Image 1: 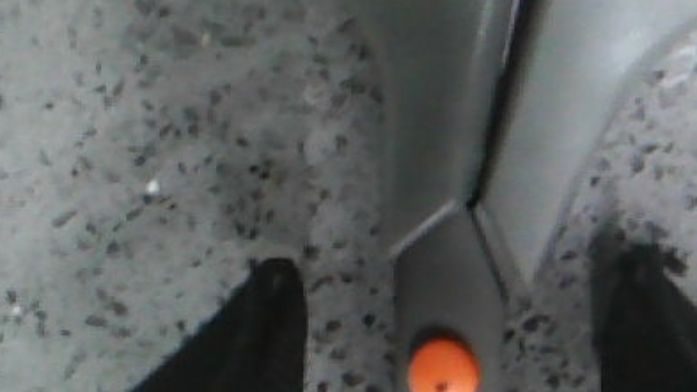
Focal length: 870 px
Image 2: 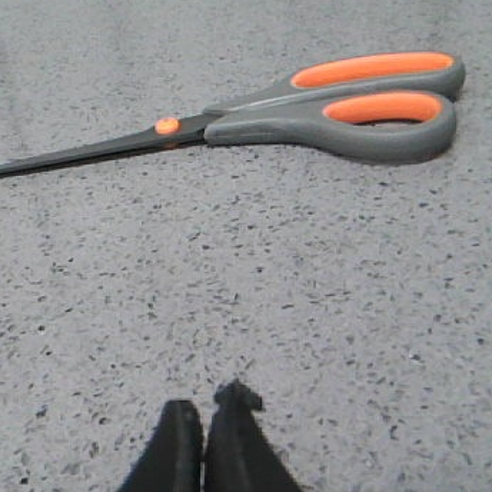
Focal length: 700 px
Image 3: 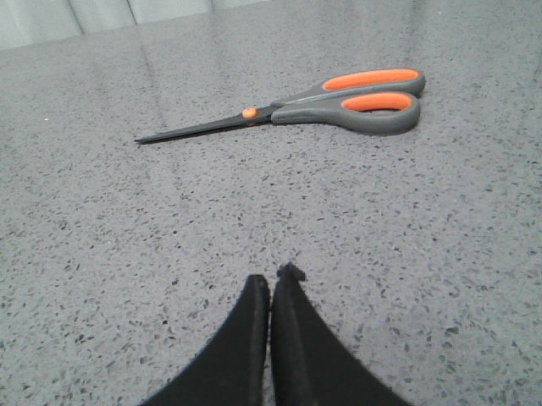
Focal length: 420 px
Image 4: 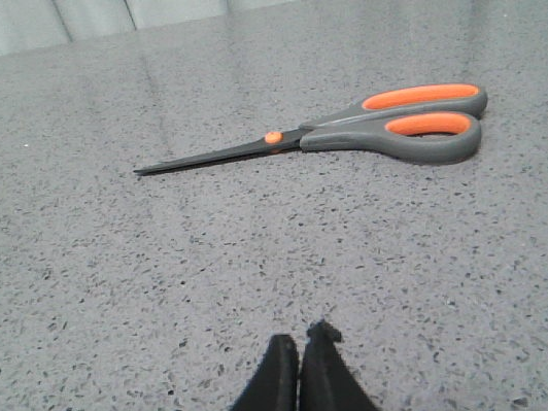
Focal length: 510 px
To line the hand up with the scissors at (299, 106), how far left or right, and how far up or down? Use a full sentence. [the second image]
For the TCP to aim directly at the scissors at (299, 106), the required in-plane correction is 4.0 cm to the right and 2.7 cm up.
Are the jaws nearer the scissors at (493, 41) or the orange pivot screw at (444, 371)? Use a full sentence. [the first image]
Comparing the scissors at (493, 41) with the orange pivot screw at (444, 371), the fingertips are nearer to the orange pivot screw.
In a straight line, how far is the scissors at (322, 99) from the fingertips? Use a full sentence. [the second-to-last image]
The distance separating the scissors at (322, 99) from the fingertips is 20.1 cm.
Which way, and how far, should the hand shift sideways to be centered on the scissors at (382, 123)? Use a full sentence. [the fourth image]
The lateral move that lines the hand up with the scissors at (382, 123) is 4.8 cm to the right.
